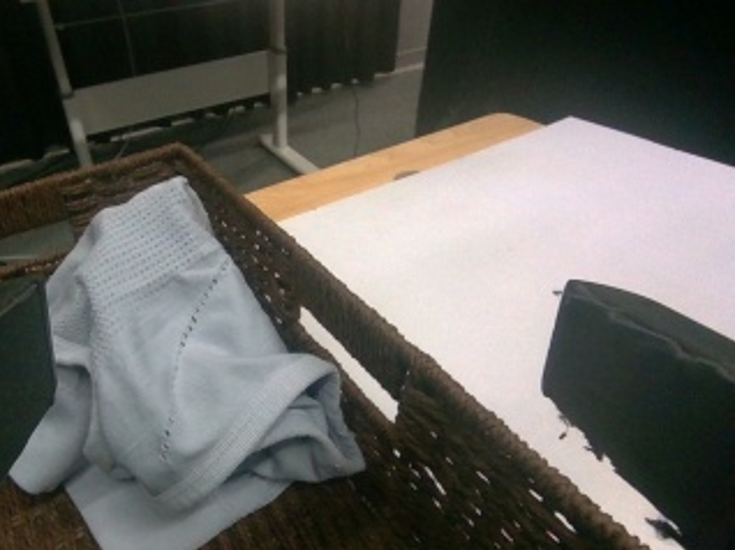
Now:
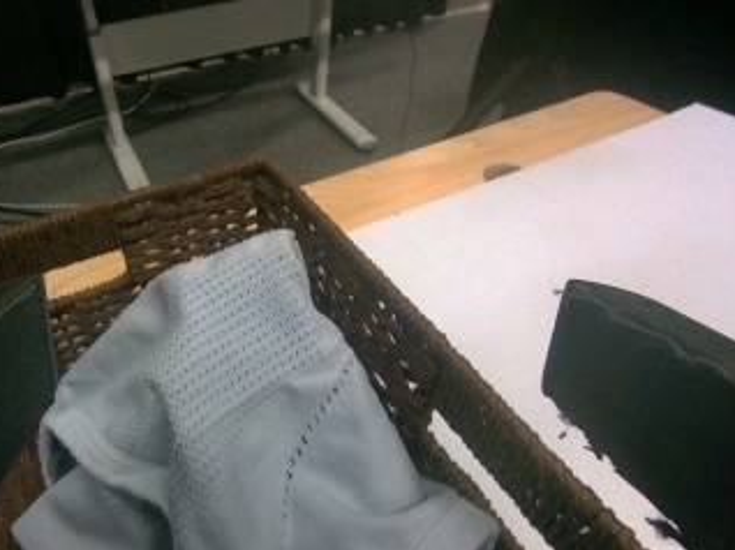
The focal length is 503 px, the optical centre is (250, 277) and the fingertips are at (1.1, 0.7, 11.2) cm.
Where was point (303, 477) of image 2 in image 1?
[193, 345]
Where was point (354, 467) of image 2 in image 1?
[228, 332]
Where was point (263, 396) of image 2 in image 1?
[160, 284]
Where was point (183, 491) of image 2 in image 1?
[97, 342]
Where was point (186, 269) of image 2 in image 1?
[108, 210]
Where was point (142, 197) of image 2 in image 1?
[82, 175]
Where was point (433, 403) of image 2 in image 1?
[297, 297]
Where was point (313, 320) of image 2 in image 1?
[196, 231]
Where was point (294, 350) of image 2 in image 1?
[182, 251]
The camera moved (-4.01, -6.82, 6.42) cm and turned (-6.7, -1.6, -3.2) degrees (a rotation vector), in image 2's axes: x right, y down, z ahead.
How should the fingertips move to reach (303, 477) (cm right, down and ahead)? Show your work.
Same point in image 1: (193, 345)
Lens distortion: small
Without the rotation = (193, 345) rotated by (6.7, 1.6, 3.2) degrees = (206, 283)
Shift in y = 283 - 477 = -194 px
Pixels from centre = 283 - 277 = 6 px
Depth = (focal length · move down - pixels from centre · move ahead) / shift = (503 · (-6.82) - 6 · 6.42) / (-194) = (-3430.46 - 38.52) / (-194) = -3468.98 / (-194) = 17.9 cm
Right of the camera = (x - centre x) · depth / focal length = (303 - 250) · 17.9 / 503 = 1.9 cm
Down from the camera = (y - centre y) · depth / focal length = (477 - 277) · 17.9 / 503 = 7.1 cm
From the fingertips = (right, down, depth) - fingertips = (1.9, 7.1, 17.9) - (1.1, 0.7, 11.2) = (0.8, 6.4, 6.7) cm
Would closing now pinch that exact spot? no
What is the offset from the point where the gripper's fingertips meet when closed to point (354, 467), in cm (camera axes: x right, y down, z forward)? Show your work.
Same point in image 1: (228, 332)
Lens distortion: small
Without the rotation = (228, 332) rotated by (6.7, 1.6, 3.2) degrees = (241, 272)
Shift in y = 272 - 467 = -195 px
Pixels from centre = 272 - 277 = -5 px
Depth = (focal length · move down - pixels from centre · move ahead) / shift = (503 · (-6.82) - (-5) · 6.42) / (-195) = (-3430.46 - (-32.1)) / (-195) = -3398.36 / (-195) = 17.4 cm
Right of the camera = (x - centre x) · depth / focal length = (354 - 250) · 17.4 / 503 = 3.6 cm
Down from the camera = (y - centre y) · depth / focal length = (467 - 277) · 17.4 / 503 = 6.6 cm
From the fingertips = (right, down, depth) - fingertips = (3.6, 6.6, 17.4) - (1.1, 0.7, 11.2) = (2.5, 5.9, 6.2) cm
Would closing now pinch that exact spot? no
